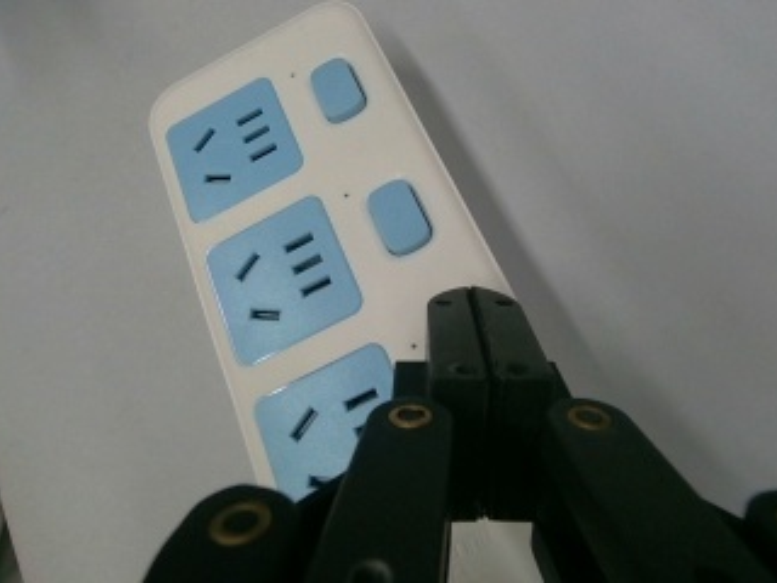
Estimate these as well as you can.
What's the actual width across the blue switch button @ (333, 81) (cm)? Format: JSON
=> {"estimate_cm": 1.1}
